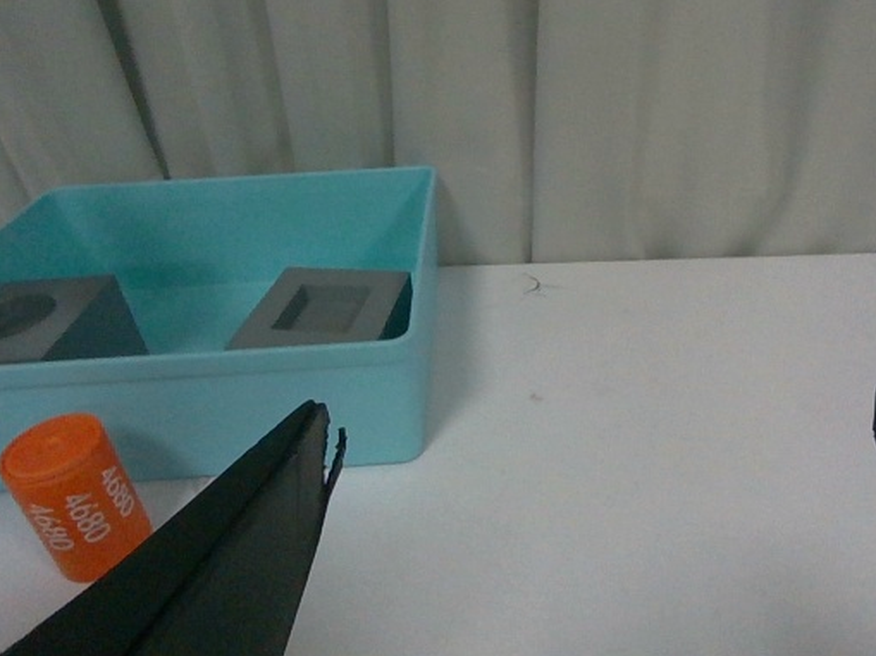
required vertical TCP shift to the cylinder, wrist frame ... down by 19 cm
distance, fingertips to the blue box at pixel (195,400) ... 35 cm
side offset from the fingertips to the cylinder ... left by 23 cm
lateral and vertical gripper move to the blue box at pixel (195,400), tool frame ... left by 19 cm, then down by 20 cm
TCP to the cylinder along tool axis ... 16 cm
